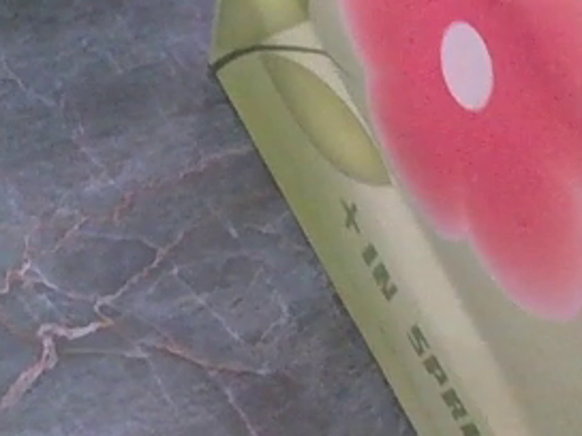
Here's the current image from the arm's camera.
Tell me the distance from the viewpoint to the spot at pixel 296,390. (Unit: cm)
approximately 18.5 cm
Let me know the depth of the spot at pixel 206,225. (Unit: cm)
approximately 20.1 cm
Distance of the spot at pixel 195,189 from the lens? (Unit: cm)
approximately 20.5 cm
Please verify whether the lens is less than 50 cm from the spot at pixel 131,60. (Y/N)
Y
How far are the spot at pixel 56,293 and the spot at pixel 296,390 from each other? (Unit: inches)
approximately 2.1 in
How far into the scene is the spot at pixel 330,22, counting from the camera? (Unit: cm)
approximately 15.8 cm
